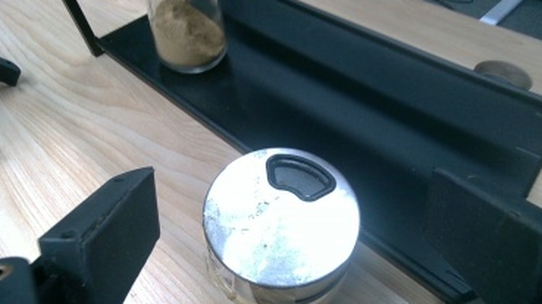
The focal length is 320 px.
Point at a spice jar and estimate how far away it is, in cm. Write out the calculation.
Position in the image: (182, 6)
Endpoints: (152, 31), (220, 19)
Size in the image = √((220 - 152)² + (31 - 19)²) = 69 px
Actual size ≈ 5.8 cm
Depth = focal length × actual size / size in the image = 320 × 5.8 / 69 = 26.9 cm
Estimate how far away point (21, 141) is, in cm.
26.5
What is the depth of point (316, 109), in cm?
26.3
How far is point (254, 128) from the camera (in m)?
0.251
